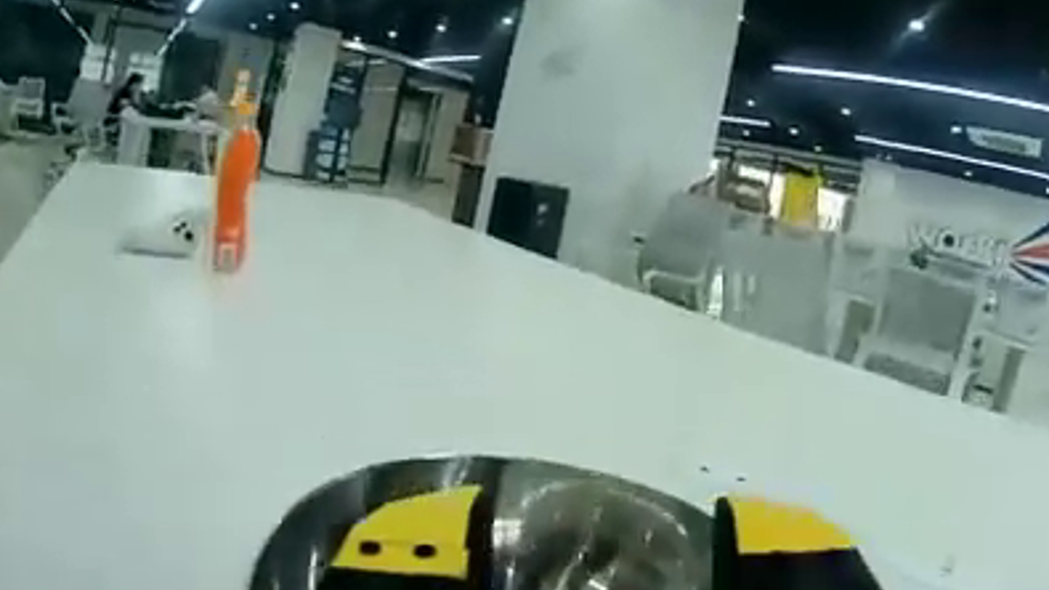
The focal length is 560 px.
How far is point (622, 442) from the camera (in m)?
0.504
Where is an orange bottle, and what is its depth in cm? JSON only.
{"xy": [240, 160], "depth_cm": 64.0}
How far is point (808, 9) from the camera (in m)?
4.095
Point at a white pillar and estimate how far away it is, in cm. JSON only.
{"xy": [628, 25], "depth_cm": 310.7}
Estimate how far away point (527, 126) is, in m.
3.459
